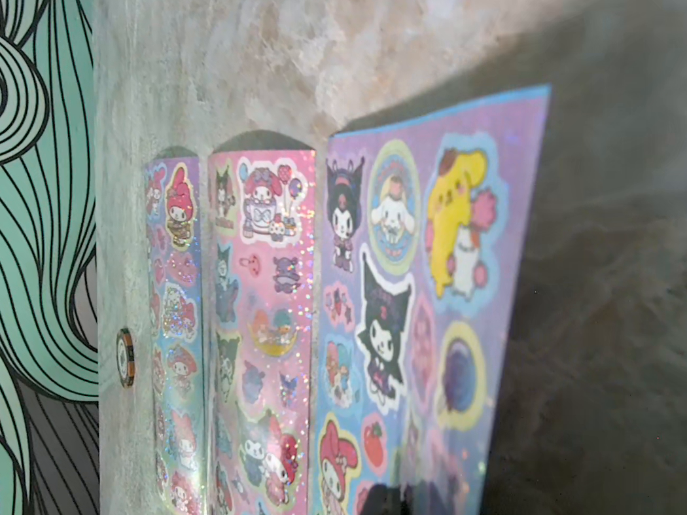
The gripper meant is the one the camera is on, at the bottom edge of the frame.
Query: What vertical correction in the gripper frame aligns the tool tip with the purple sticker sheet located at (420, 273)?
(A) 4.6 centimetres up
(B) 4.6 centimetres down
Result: A
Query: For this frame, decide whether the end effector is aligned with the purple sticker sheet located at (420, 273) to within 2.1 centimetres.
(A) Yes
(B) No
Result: B
